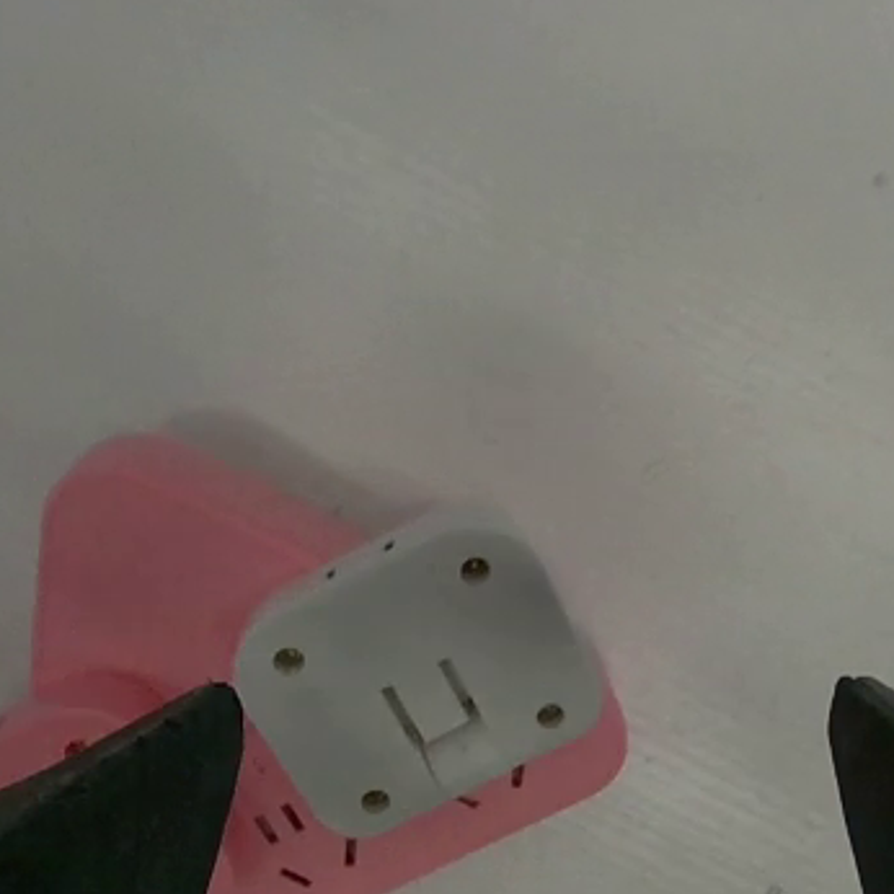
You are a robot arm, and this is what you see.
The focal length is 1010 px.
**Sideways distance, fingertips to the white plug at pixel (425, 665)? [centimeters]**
left: 2.5 centimeters

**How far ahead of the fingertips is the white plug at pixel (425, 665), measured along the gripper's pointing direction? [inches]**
1.3 inches

